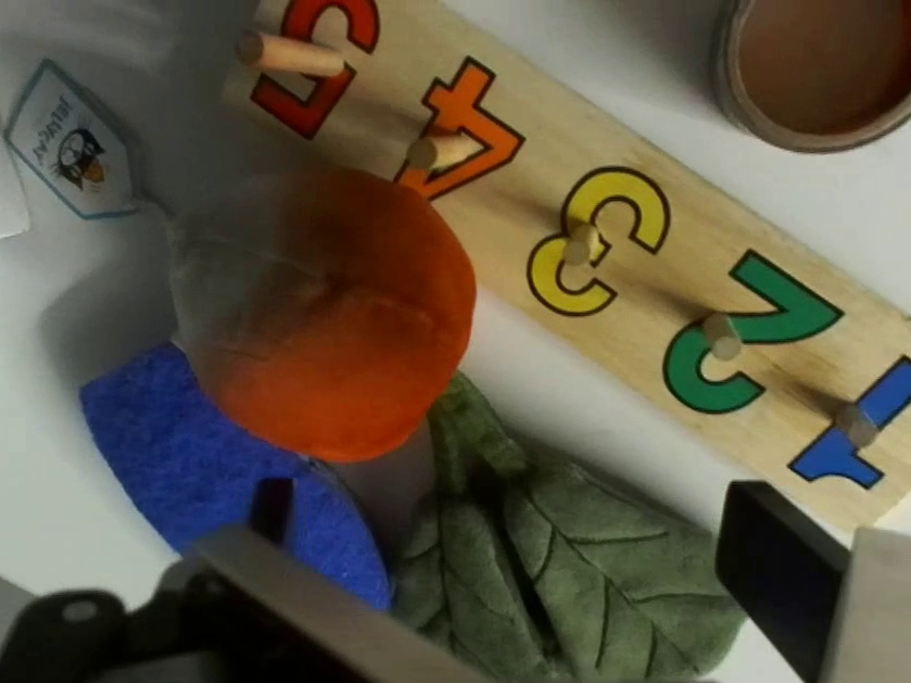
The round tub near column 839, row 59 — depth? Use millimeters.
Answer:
184
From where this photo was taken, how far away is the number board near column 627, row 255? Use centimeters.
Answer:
21.1
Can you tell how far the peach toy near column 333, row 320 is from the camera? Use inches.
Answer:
7.2
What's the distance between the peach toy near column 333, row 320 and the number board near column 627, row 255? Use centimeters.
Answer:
8.5
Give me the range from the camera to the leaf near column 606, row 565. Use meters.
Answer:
0.230
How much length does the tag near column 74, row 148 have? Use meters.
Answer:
0.051
